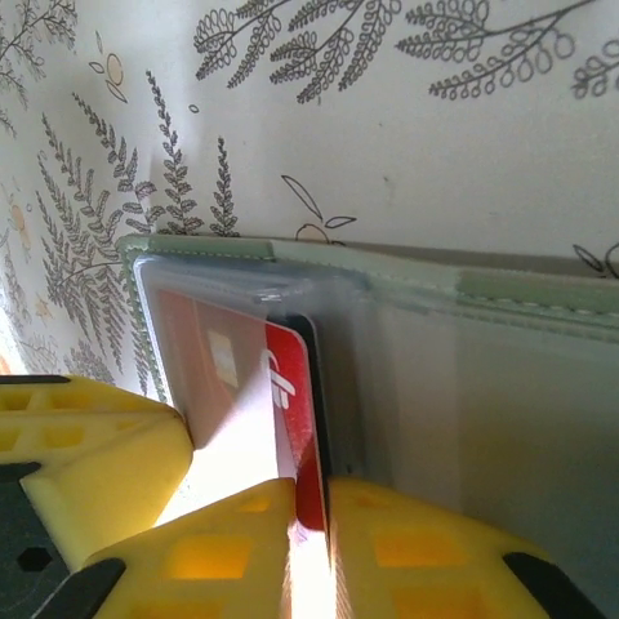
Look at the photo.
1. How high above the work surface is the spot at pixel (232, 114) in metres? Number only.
0.000
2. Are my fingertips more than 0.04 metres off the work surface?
No
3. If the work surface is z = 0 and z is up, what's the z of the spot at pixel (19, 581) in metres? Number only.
0.059
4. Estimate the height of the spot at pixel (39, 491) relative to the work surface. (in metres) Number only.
0.051
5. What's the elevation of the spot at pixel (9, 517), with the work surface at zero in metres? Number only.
0.056
